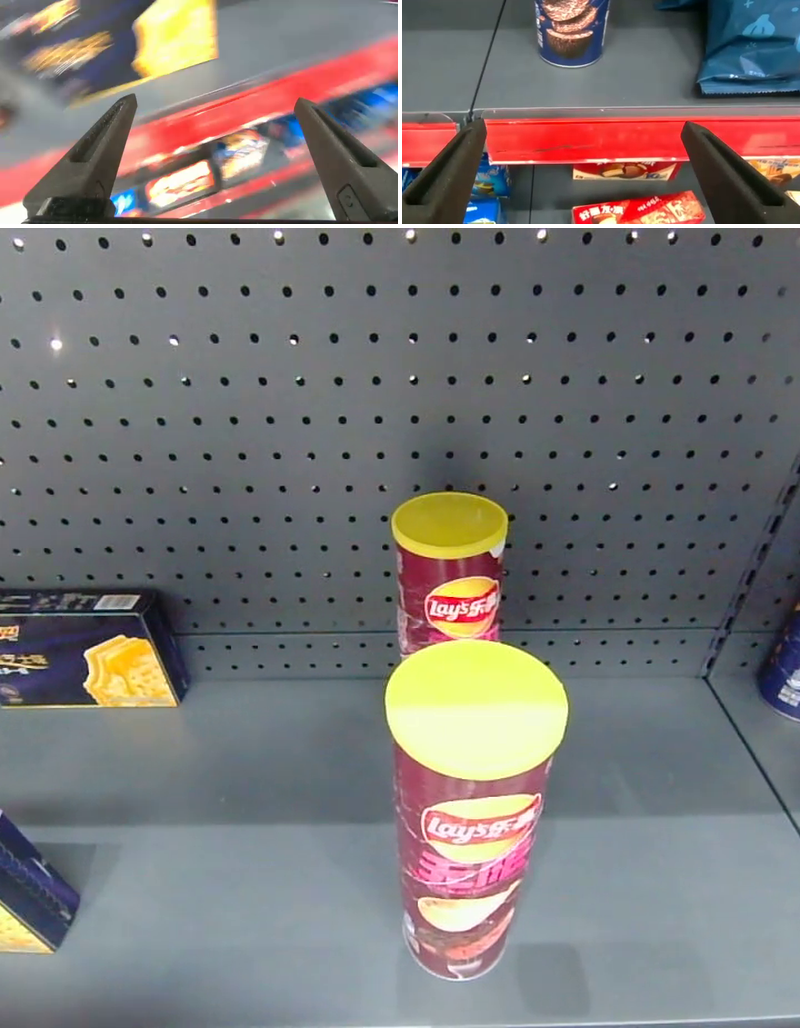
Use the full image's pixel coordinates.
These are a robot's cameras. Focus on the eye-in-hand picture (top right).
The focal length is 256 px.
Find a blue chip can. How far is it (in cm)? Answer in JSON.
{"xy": [570, 27], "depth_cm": 21.7}
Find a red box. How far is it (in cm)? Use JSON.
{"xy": [639, 222], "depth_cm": 46.7}
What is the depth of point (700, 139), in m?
0.108
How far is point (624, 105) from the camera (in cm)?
21.2
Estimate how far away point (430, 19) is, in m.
0.284
